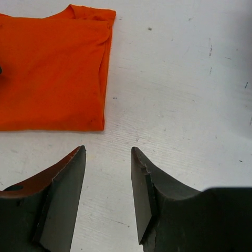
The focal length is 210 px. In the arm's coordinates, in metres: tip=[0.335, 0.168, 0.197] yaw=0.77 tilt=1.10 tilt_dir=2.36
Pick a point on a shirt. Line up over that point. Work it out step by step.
Shirt: pixel (43, 78)
Where the gripper would land: (116, 163)
Gap right in the picture ~ -0.116 m
Gap up in the picture ~ 0.130 m
Picture right, in the arm's axes = (cos(yaw), sin(yaw)) = (cos(0.77), sin(0.77)) = (0.718, 0.696)
Picture up, in the arm's axes = (-sin(yaw), cos(yaw)) = (-0.696, 0.718)
Move = gap right * picture right + gap up * picture up = -0.116 * (0.718, 0.696) + 0.130 * (-0.696, 0.718) = (-0.174, 0.013) m
Goal = tip + move = (0.335, 0.168) + (-0.174, 0.013) = (0.161, 0.181) m
Distance to move = sqrt((-0.174)**2 + 0.013**2) = 0.174 m
Lined up before moving (within 0.02 m)? 0.174 >= 0.02, so no
